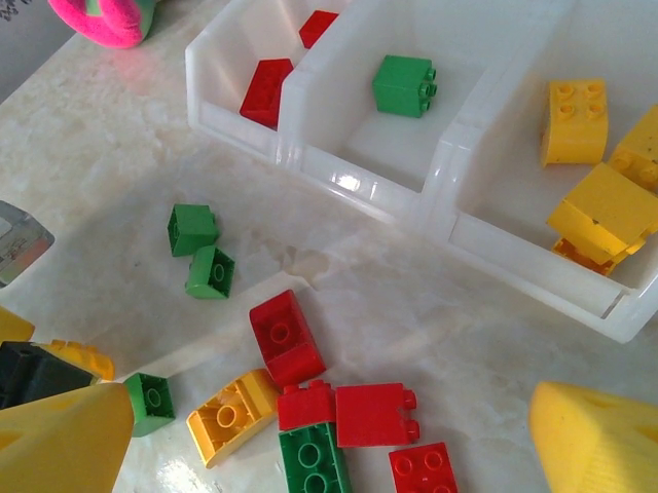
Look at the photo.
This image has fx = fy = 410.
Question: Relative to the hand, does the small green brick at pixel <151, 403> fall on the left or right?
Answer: To bring the tool in line with the small green brick at pixel <151, 403>, nudge it left.

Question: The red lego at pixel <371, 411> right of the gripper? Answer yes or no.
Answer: Yes.

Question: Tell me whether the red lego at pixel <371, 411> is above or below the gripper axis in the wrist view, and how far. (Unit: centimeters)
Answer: According to the wrist camera, the red lego at pixel <371, 411> sits relative to the claw's center line at 10.4cm down.

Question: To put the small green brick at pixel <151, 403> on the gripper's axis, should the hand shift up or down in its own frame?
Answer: In the tool frame, the vertical direction toward the small green brick at pixel <151, 403> is down.

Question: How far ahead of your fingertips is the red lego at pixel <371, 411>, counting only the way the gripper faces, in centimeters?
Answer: To be level with the red lego at pixel <371, 411>, the gripper must still advance 9.3cm.

